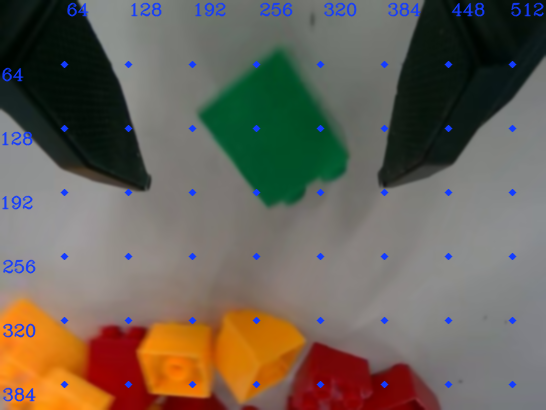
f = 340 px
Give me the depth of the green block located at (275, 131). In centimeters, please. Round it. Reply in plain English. From the lens, the green block located at (275, 131) is about 10cm away.
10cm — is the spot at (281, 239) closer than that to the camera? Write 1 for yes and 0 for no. 0
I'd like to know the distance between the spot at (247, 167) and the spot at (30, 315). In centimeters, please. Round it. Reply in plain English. distance from the spot at (247, 167) to the spot at (30, 315) is roughly 16cm
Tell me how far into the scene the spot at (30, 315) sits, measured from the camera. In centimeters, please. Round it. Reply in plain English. The spot at (30, 315) has a depth from the camera of 18cm.
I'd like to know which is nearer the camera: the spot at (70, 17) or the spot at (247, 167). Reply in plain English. Of the spot at (247, 167) and the spot at (70, 17), the one nearer the lens is the spot at (70, 17).
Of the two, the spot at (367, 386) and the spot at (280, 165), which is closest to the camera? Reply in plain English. When the spot at (367, 386) and the spot at (280, 165) are compared by distance to the camera, the closer is the spot at (280, 165).
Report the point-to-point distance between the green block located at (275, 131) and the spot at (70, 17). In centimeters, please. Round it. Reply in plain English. From the green block located at (275, 131) to the spot at (70, 17) it is 6cm.
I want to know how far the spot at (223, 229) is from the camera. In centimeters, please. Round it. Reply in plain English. The camera is separated from the spot at (223, 229) by 15cm.
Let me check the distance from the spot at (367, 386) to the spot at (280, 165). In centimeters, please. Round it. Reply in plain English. A string stretched from the spot at (367, 386) to the spot at (280, 165) would measure 12cm.
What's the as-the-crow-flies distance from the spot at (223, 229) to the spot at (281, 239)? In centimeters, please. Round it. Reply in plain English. The spot at (223, 229) and the spot at (281, 239) are 3cm apart.
